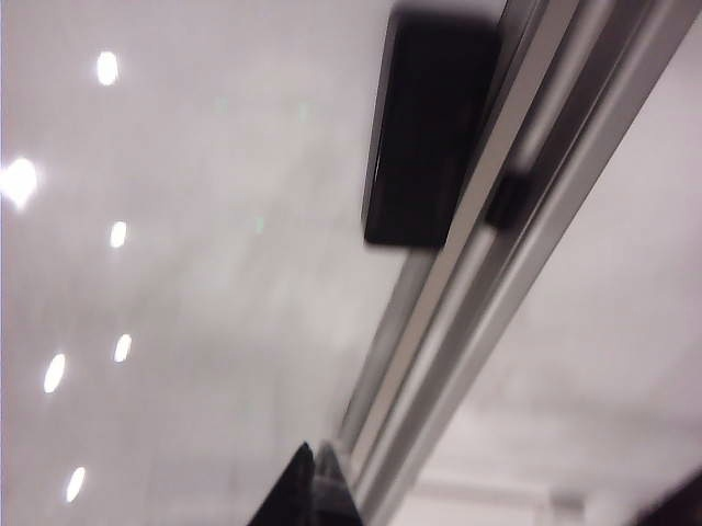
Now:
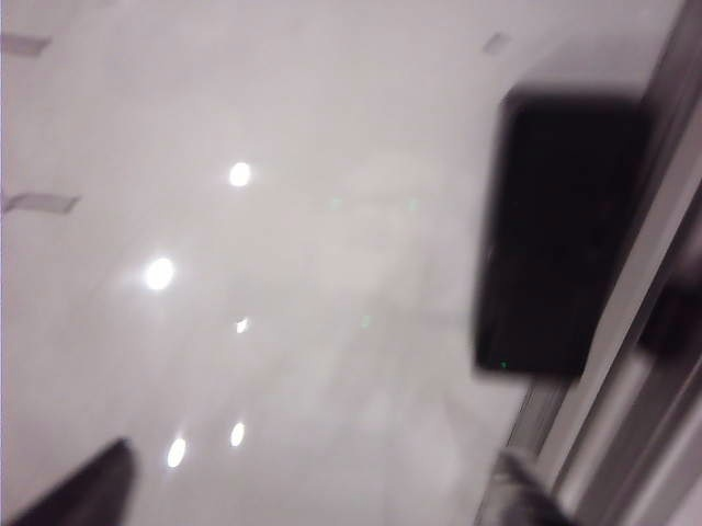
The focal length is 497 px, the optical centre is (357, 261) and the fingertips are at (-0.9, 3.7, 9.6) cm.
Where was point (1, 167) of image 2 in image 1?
out of view
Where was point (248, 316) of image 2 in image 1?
[136, 220]
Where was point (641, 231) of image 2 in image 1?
[491, 135]
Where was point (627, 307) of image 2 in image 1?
[479, 195]
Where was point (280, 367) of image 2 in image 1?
[177, 266]
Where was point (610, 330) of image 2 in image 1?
[466, 213]
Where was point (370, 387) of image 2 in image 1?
[269, 281]
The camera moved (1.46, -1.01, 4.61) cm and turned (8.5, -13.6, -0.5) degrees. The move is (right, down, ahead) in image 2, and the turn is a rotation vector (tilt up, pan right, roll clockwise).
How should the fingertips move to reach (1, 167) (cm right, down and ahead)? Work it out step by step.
Match in image 1: out of view, so can't triangulate
Estimated depth ≈ 25.2 cm
Right of the camera ≈ -17.9 cm
Down from the camera ≈ -4.8 cm
Offset = (right, down, depth) − fingertips = (-17.9, -4.8, 25.2) − (-0.9, 3.7, 9.6) = (-17.0, -8.5, 15.6) cm
Between the fingers? no
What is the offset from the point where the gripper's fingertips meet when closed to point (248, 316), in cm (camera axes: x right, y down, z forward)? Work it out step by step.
Match in image 1: (136, 220)
Lens distortion: small
With the camera's turn undone = (136, 220) rotated by (-8.5, 13.6, 0.5) degrees = (266, 293)
Parallax in y = 293 − 316 = -23 px
Pixels from centre = 293 − 261 = 32 px
Depth = (focal length × move down − pixels from centre × move ahead) / parallax = (497 × (-1.01) − 32 × 4.61) / (-23) = (-501.97 − 147.52) / (-23) = -649.49 / (-23) = 28.2 cm
Right of the camera = (x − centre x) × depth / focal length = (248 − 357) × 28.2 / 497 = -6.2 cm
Down from the camera = (y − centre y) × depth / focal length = (316 − 261) × 28.2 / 497 = 3.1 cm
Offset = (right, down, depth) − fingertips = (-6.2, 3.1, 28.2) − (-0.9, 3.7, 9.6) = (-5.3, -0.6, 18.6) cm
Between the fingers? no
